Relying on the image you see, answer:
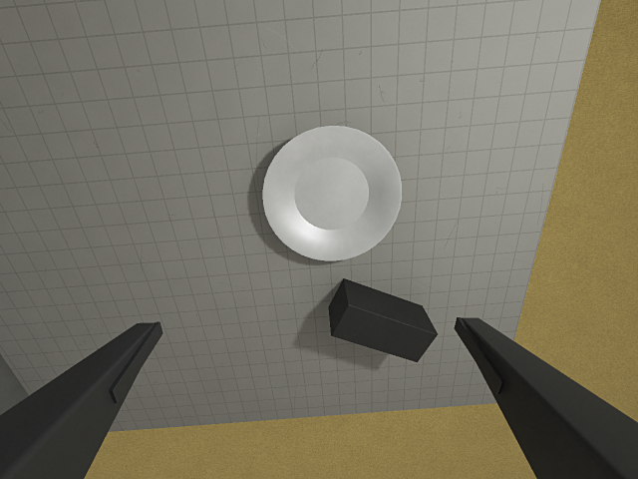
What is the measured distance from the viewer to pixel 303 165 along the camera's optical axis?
1.095ft

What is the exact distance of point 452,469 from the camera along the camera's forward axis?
2.102 metres

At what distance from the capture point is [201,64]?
0.297m

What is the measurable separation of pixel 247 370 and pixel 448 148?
16.55 inches

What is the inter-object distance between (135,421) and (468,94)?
0.686 meters

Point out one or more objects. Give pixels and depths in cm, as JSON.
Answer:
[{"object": "plate", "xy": [332, 193], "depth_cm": 35.0}, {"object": "box", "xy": [380, 321], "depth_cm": 36.1}]

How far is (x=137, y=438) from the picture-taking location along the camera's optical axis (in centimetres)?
187.8

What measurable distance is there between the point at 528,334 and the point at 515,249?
5.144 feet

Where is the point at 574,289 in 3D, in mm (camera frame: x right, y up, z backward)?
(1266, -249, -1491)

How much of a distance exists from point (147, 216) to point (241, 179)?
125mm

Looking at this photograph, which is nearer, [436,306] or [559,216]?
[436,306]

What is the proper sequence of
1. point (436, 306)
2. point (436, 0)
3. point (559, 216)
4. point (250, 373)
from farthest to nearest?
point (559, 216)
point (250, 373)
point (436, 306)
point (436, 0)

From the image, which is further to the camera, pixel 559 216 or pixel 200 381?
pixel 559 216

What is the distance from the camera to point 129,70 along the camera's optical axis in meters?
0.297

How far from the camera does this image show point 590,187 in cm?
127.2

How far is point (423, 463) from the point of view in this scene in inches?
81.27

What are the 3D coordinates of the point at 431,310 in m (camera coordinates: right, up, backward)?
(0.160, -0.102, -0.430)

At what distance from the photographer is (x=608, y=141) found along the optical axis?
119.5 centimetres
